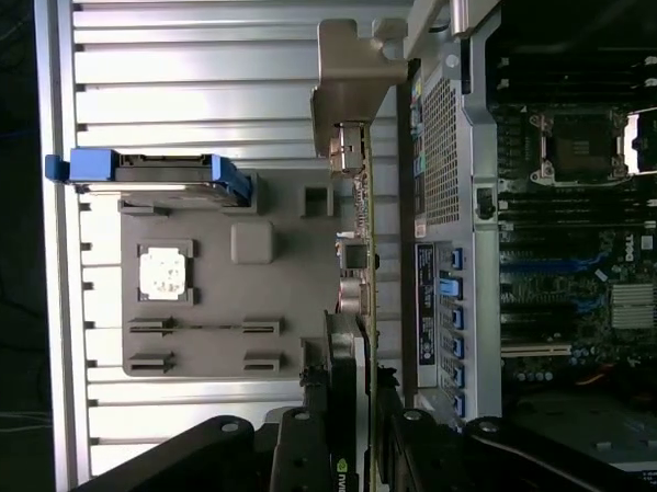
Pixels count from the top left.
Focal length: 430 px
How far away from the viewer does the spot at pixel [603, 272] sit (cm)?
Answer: ~42.5 cm.
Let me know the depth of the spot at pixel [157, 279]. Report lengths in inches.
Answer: ~16.2 in.
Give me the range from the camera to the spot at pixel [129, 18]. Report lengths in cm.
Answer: ~43.3 cm.
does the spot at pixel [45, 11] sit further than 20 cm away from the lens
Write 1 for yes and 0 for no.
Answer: 1
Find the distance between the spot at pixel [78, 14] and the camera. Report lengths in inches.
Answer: ~17.0 in.
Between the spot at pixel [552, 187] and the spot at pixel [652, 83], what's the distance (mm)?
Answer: ~130 mm.
